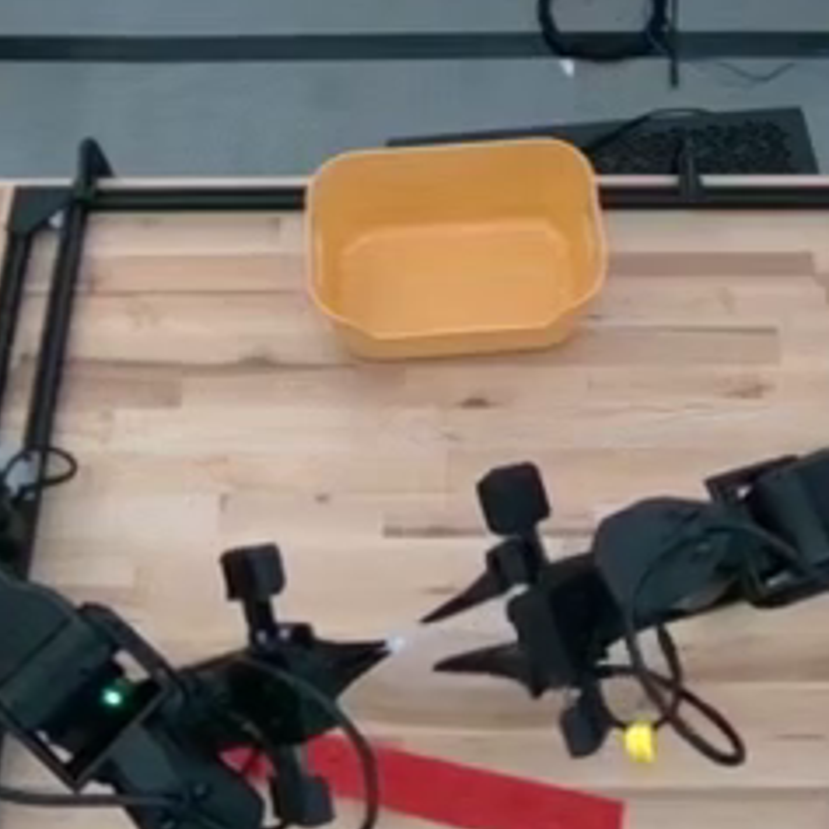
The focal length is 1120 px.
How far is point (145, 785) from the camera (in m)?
0.580
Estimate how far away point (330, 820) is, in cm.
70.5
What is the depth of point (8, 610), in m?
0.615
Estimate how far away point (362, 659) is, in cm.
75.8
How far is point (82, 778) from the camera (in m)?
0.607
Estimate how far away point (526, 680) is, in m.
0.697
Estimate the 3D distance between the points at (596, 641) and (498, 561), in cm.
8.4
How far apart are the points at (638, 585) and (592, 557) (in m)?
0.097
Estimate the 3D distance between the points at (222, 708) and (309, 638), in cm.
7.3
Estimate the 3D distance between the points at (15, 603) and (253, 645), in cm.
13.4
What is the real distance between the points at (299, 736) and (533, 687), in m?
0.148
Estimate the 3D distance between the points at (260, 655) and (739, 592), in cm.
28.9
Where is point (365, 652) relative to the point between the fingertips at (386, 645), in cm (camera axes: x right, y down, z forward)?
-1.4, 0.2, -1.1
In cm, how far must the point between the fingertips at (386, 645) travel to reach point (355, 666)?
3.5
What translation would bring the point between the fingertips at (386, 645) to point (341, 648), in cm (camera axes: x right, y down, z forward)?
-2.8, -0.7, -3.4
